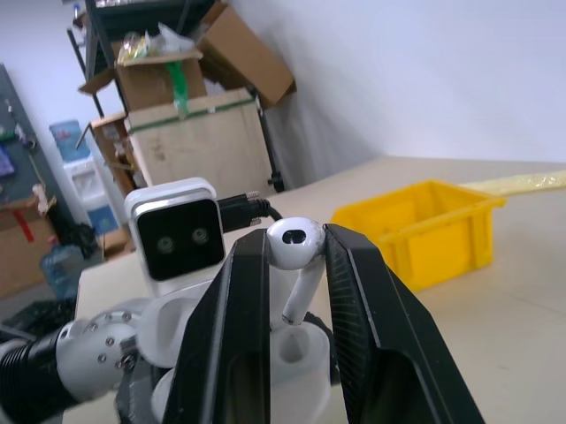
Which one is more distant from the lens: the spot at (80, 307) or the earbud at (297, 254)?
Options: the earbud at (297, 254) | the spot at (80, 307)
the spot at (80, 307)
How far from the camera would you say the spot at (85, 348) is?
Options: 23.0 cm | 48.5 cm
23.0 cm
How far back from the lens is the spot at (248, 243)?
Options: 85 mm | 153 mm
85 mm
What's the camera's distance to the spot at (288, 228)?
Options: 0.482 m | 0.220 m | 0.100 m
0.100 m
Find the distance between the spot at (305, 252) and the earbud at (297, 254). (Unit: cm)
0.2 cm.
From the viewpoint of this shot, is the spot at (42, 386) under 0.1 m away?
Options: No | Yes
No
